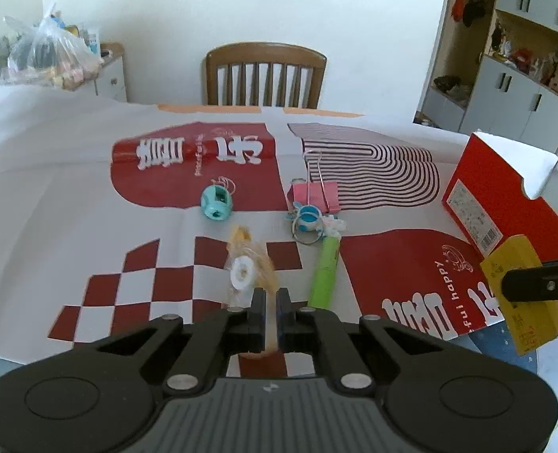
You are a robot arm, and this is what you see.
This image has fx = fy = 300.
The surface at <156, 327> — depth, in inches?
About 3.5 in.

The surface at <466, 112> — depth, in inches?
About 83.5 in.

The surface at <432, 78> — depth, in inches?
About 98.6 in.

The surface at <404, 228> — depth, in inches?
About 12.0 in.

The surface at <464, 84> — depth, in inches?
About 89.8 in.

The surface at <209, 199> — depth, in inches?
About 10.5 in.

